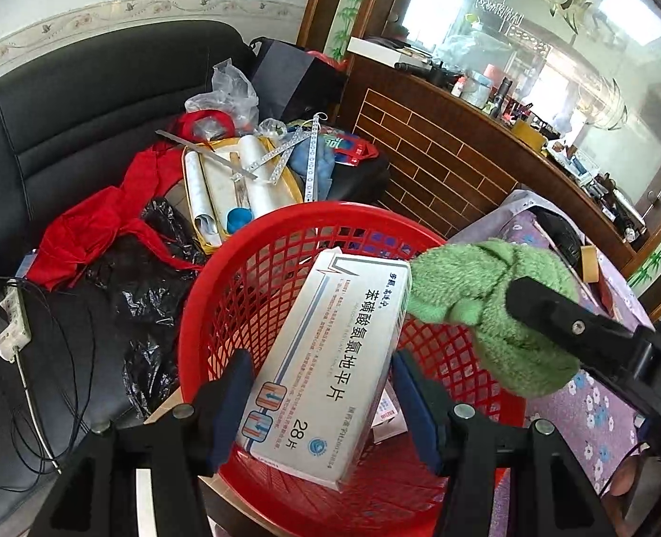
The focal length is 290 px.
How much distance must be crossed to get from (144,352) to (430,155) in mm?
915

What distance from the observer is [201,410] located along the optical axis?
0.074 m

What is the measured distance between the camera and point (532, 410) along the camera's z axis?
0.171 meters

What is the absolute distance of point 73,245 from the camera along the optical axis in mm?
458

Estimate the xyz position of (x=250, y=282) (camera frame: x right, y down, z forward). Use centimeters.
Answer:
(-4.8, 0.9, 17.1)

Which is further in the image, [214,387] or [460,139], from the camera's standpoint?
[460,139]

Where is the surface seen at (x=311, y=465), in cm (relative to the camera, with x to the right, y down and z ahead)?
(-0.6, 7.1, 8.8)

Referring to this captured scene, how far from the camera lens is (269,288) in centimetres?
19.1

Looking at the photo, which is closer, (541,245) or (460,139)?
(541,245)

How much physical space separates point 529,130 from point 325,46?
2.945 feet

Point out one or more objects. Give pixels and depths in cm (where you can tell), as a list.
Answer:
- green cloth [476, 287]: 12.3 cm
- brick-fronted counter [438, 154]: 82.2 cm
- black sofa [59, 111]
- red mesh basket [225, 287]
- power strip [11, 315]
- white medicine box [327, 363]: 11.3 cm

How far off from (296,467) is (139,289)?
49.4 cm

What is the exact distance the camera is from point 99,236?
1.649 ft

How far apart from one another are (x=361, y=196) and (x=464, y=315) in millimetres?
770

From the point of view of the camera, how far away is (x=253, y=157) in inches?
25.12

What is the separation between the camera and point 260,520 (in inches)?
7.42

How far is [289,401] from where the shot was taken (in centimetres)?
10.5

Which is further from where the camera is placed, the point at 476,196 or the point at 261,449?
the point at 476,196
